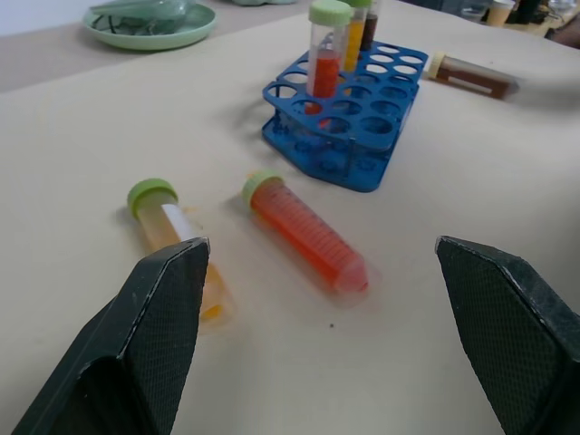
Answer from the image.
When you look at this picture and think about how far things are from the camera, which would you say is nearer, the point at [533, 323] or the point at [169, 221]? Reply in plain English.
The point at [533, 323] is closer.
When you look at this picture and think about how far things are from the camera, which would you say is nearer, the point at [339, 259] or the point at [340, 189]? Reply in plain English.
The point at [339, 259] is closer.
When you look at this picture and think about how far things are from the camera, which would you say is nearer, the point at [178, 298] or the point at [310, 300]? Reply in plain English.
The point at [178, 298] is closer.
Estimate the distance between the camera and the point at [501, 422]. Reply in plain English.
7.1 cm.
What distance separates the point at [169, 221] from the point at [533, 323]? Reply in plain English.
About 20.5 cm apart.
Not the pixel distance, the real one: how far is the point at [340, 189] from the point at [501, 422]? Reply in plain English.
It comes to 23.2 cm.
